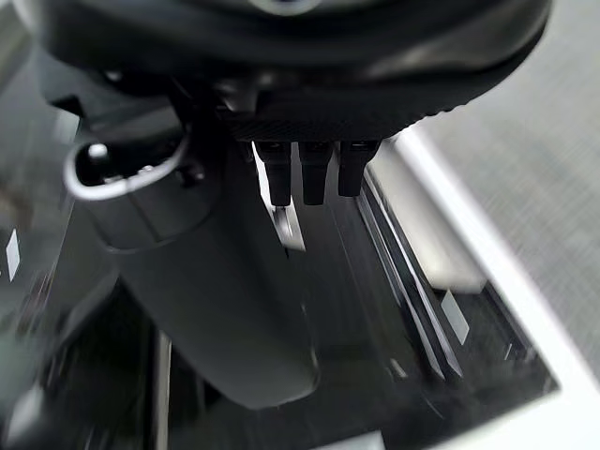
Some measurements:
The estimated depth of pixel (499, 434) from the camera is 232 millimeters.
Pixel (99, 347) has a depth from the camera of 128 millimeters.
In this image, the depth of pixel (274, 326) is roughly 72 millimeters.
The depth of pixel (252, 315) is 67 millimeters.
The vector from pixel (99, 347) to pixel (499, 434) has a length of 302 millimeters.
